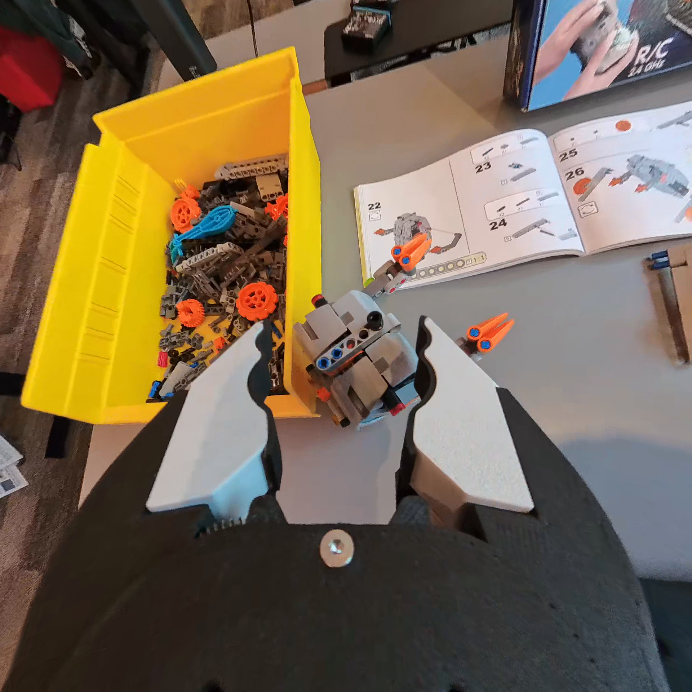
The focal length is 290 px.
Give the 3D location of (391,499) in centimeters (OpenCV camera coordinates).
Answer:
(3.6, 12.2, 23.0)

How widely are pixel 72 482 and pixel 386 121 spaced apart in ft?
5.322

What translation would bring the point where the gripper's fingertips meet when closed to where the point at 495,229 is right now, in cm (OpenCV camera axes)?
(12.7, -8.5, 9.4)

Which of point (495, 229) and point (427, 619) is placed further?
point (495, 229)

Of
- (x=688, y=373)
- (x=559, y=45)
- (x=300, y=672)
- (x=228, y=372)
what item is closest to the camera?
(x=300, y=672)

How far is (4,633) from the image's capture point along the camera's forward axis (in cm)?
107.7

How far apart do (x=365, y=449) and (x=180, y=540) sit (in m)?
0.202

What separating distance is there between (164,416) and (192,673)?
2.26 inches

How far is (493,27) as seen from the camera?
321mm

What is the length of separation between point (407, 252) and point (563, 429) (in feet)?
0.572

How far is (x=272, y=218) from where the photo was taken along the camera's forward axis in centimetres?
29.9

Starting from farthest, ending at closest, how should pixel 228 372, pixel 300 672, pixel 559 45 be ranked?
pixel 559 45 > pixel 228 372 > pixel 300 672

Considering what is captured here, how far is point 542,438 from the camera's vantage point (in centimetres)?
7.4

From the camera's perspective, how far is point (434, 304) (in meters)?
0.261

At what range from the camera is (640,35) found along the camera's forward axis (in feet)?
0.726

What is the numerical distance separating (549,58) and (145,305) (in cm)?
42.4

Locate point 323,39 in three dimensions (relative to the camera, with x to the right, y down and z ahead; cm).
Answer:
(-3.0, -40.4, 38.3)

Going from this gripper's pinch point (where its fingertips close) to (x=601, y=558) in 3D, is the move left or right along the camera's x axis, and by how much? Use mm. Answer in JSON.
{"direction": "right", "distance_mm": 46}

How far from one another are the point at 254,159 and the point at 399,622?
1.271ft

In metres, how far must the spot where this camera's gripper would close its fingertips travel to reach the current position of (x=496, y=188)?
0.207

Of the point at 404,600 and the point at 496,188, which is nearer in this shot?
the point at 404,600

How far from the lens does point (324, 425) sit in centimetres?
25.8

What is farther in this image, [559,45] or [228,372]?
[559,45]

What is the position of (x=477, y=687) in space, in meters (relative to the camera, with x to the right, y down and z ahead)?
(0.017, 0.043, 0.037)

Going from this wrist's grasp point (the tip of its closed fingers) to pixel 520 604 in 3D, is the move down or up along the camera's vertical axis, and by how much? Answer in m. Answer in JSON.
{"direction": "down", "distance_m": 0.053}

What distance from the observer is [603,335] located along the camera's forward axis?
221mm

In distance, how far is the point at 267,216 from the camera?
0.301 meters
